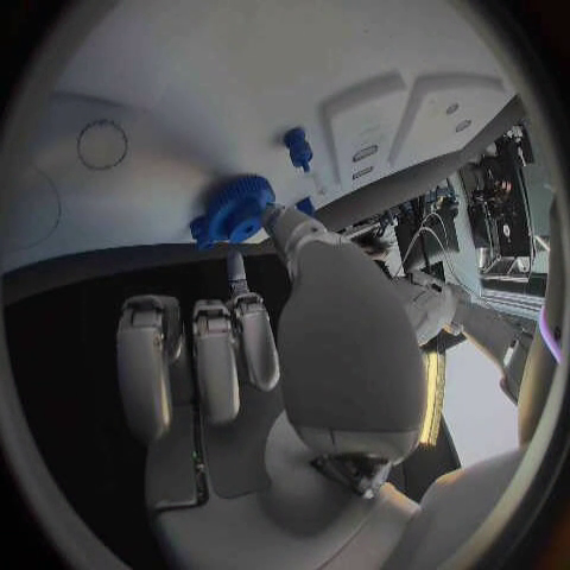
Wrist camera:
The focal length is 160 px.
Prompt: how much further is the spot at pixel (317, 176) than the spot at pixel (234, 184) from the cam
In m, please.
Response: 0.037

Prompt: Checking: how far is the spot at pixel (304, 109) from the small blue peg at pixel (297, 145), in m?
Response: 0.018

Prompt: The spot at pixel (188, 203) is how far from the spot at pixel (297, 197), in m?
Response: 0.118

